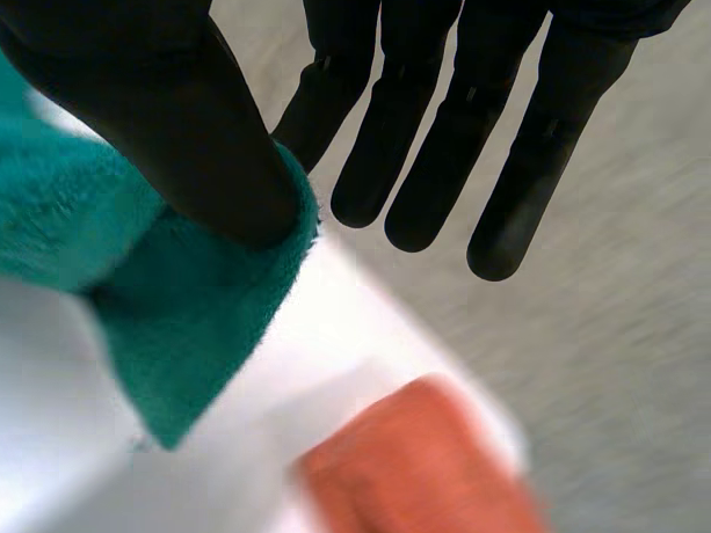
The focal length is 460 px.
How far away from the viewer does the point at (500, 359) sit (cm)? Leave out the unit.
65.7
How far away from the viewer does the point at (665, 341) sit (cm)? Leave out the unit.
56.8
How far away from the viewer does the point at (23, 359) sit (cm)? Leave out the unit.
24.6
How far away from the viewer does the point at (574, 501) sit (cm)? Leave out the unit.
67.1
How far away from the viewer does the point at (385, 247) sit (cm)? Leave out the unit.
67.4
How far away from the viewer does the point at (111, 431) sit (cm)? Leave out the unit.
25.3
